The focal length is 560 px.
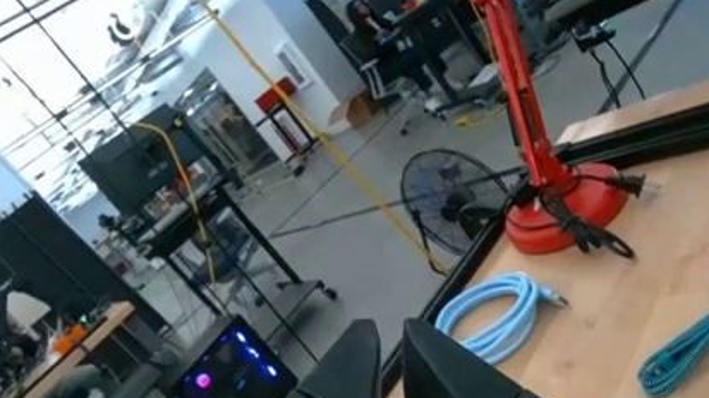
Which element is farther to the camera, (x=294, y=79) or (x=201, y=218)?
(x=294, y=79)

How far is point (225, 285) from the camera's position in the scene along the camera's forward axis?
3.576m

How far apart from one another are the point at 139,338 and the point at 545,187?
270.5 centimetres

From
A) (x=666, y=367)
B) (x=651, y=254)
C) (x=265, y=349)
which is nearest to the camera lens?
(x=666, y=367)

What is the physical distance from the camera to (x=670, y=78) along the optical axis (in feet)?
9.694

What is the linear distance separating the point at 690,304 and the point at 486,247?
31.2cm

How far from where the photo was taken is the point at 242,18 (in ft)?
19.710

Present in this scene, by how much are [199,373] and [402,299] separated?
113.8cm

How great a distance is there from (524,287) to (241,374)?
250.7cm

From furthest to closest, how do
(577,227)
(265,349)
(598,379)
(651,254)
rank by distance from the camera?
(265,349) → (577,227) → (651,254) → (598,379)

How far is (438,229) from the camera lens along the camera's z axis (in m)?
2.872

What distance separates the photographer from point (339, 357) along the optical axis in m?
0.085

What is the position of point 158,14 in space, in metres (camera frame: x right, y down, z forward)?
(-1.854, -1.737, 5.308)

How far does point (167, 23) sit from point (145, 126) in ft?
8.885

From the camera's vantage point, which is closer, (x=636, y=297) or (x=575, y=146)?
(x=636, y=297)

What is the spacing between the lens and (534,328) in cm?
56.5

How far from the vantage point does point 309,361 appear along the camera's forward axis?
9.994 feet

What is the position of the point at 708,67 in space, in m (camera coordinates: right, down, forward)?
(1.697, -0.626, 2.775)

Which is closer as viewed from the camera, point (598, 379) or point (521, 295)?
point (598, 379)

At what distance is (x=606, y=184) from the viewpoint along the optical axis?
25.83 inches

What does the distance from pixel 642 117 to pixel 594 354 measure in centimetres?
45.1

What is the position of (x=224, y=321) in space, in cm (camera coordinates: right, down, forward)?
(-69.4, 65.3, 288.8)

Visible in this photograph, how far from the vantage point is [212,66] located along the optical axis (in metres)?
5.515
